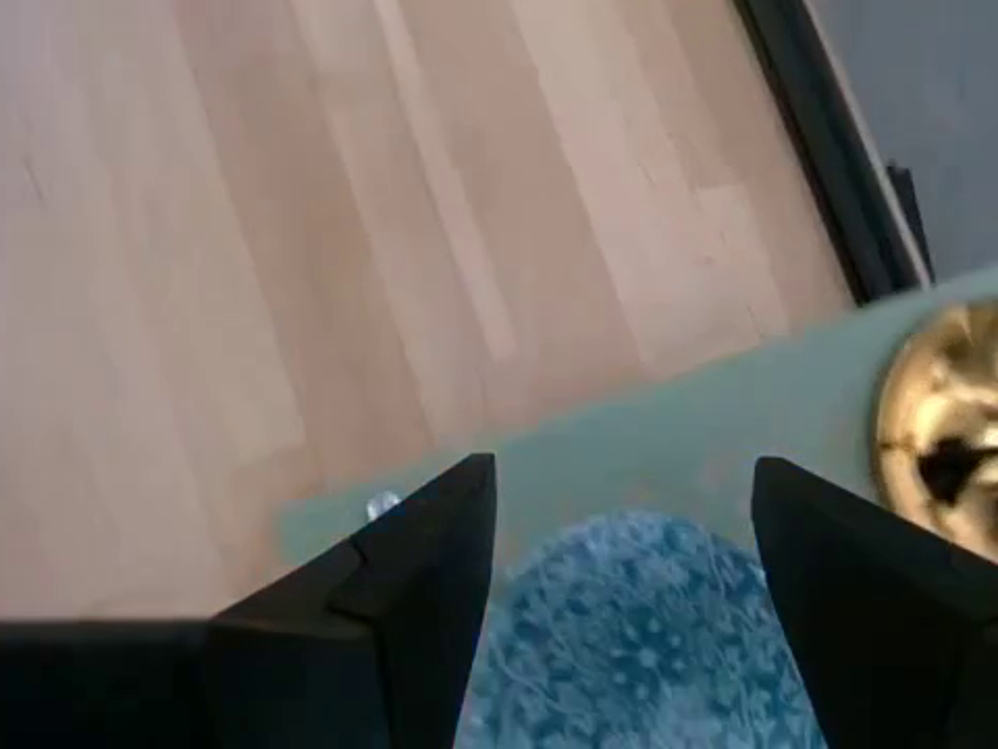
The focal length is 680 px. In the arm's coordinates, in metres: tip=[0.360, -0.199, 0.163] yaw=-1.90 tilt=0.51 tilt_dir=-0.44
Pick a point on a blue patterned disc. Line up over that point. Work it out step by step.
Blue patterned disc: pixel (624, 614)
Where the gripper would land: (605, 482)
Offset right in the image: about -0.002 m
Offset up in the image: about -0.020 m
Image right, in the arm's axes = (cos(yaw), sin(yaw)) = (cos(-1.90), sin(-1.90)) = (-0.323, -0.946)
Image up, in the arm's axes = (-sin(yaw), cos(yaw)) = (0.946, -0.323)
Move = offset right * image right + offset up * image up = -0.002 * (-0.323, -0.946) + (-0.020) * (0.946, -0.323) = (-0.018, 0.008) m
Target = tip + move = (0.360, -0.199) + (-0.018, 0.008) = (0.342, -0.191) m
Length of the move = sqrt((-0.018)^2 + 0.008^2) = 0.01970 m
Lined up before the move (within 0.02 m)? 0.01970 < 0.02, so yes
